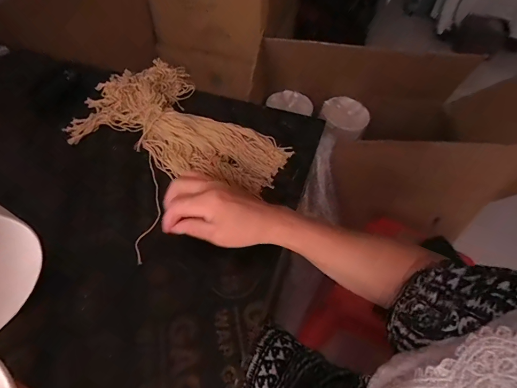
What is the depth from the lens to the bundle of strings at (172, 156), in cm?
52.9
